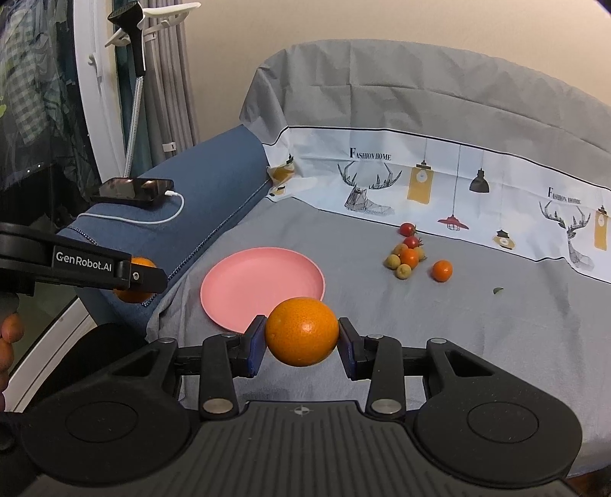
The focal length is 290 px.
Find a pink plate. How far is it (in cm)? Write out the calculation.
Position in the image: (251, 280)
Opposite edges: (203, 308), (313, 261)
Apparent size = sqrt((313 - 203)**2 + (308 - 261)**2) = 120 px
Actual size ~ 19.9 cm
Distance from the camera = focal length * actual size / apparent size = 290 * 19.9 / 120 = 48.1 cm
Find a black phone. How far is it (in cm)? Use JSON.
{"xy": [138, 192], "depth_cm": 41.7}
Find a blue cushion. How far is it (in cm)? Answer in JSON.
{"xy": [221, 180], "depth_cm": 57.1}
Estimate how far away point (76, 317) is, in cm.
90.7
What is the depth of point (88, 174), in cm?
155.1
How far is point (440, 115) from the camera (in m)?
0.622
